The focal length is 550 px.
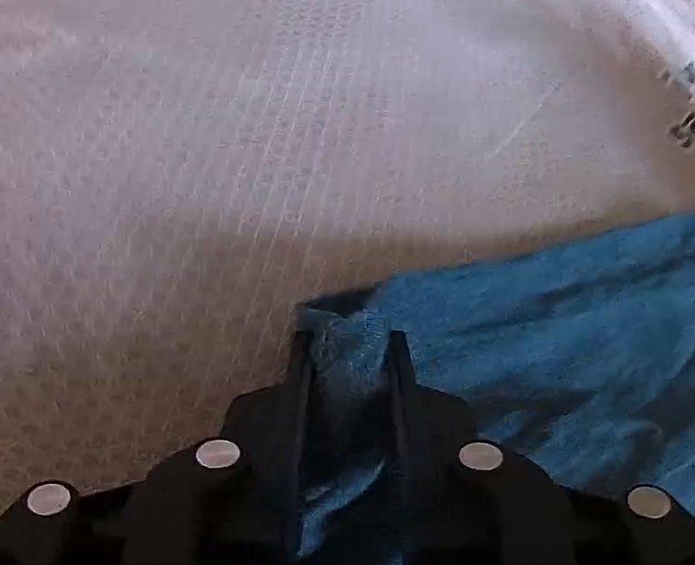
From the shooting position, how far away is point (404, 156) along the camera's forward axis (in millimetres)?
177

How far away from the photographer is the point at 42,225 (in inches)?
4.69

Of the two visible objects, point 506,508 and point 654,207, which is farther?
point 654,207

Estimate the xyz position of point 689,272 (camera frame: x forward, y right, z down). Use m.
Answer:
(0.188, 0.135, -0.001)

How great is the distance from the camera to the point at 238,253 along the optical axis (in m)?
0.138

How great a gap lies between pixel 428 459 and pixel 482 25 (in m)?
0.222

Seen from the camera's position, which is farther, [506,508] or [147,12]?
[147,12]

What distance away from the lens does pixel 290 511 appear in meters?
0.072

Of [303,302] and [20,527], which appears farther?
[303,302]

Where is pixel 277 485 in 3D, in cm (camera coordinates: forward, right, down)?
(7.7, -1.0, 3.0)

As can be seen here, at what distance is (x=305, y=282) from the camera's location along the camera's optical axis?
14.2 centimetres

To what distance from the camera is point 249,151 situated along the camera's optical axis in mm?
154

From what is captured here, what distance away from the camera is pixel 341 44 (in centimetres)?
19.1

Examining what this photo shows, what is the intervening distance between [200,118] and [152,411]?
0.086 m

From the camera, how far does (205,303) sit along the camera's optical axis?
129 millimetres

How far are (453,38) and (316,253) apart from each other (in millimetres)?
136

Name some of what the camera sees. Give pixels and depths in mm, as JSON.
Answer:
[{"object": "pink strawberry-print blanket", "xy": [169, 80], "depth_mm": 153}]

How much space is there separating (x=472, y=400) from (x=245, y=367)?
0.058 m
